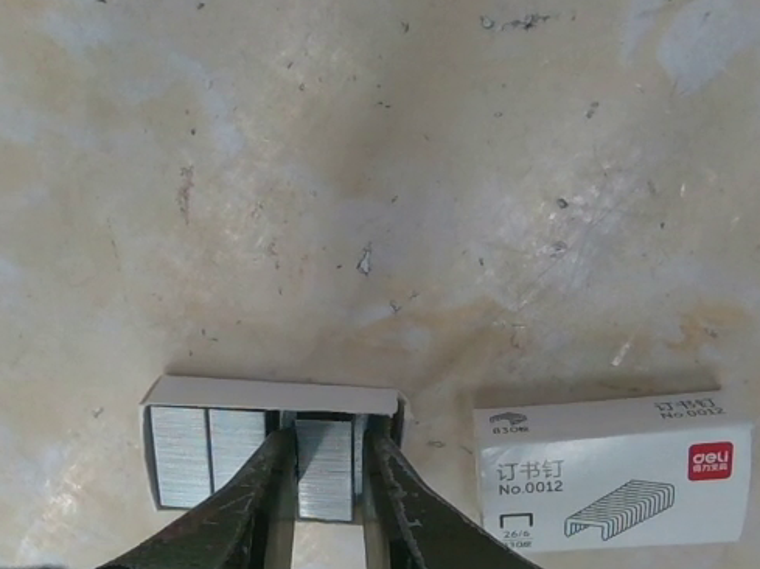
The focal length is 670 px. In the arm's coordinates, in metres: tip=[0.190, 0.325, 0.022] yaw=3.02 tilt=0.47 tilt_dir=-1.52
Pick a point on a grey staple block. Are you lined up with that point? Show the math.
Grey staple block: pixel (182, 468)
Spot straight below the gripper: (327, 440)
Gap right in the picture ≈ -0.032 m
Gap up in the picture ≈ -0.006 m
Picture right, in the arm's axes = (cos(yaw), sin(yaw)) = (cos(3.02), sin(3.02)) = (-0.993, 0.121)
Picture up, in the arm's axes = (-sin(yaw), cos(yaw)) = (-0.121, -0.993)
Move = gap right · picture right + gap up · picture up = -0.032 · (-0.993, 0.121) + (-0.006) · (-0.121, -0.993) = (0.033, 0.002) m
Goal = tip + move = (0.190, 0.325) + (0.033, 0.002) = (0.223, 0.327) m
Length of the move = √(0.033² + 0.002²) = 0.033 m
Lined up (within 0.02 m)? 0.033 ≥ 0.02, so no
